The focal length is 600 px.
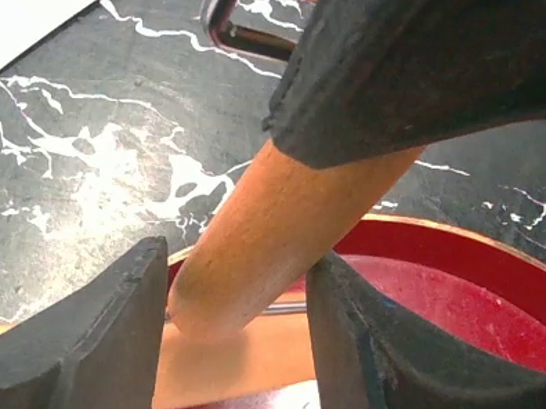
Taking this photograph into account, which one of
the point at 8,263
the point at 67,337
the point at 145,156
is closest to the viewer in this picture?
the point at 67,337

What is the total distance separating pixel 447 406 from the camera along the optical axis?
49 millimetres

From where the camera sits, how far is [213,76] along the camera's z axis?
251 mm

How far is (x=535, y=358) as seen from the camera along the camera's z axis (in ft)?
0.806

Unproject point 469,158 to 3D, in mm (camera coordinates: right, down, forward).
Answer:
(87, -21, 270)

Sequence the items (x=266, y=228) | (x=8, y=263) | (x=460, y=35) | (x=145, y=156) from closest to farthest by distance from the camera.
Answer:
(x=460, y=35), (x=266, y=228), (x=8, y=263), (x=145, y=156)

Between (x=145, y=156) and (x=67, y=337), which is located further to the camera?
(x=145, y=156)

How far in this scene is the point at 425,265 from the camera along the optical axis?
9.56 inches

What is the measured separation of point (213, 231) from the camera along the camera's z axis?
0.390 ft

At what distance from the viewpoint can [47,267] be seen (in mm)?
214

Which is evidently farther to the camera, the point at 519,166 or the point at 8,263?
the point at 519,166

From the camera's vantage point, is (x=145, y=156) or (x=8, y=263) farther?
(x=145, y=156)

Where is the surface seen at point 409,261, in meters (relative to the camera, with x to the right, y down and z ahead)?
(0.054, 0.023, 0.242)

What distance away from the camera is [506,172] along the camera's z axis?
273mm

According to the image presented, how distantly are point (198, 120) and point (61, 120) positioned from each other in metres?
0.054

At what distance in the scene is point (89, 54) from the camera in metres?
0.240

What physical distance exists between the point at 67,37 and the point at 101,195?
69 mm

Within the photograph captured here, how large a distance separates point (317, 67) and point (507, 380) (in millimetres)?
41

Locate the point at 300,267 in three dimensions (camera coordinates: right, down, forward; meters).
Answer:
(0.005, 0.012, 0.117)

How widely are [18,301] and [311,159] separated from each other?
16.9cm

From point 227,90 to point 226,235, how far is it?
0.147m

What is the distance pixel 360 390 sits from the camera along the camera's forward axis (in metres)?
0.081
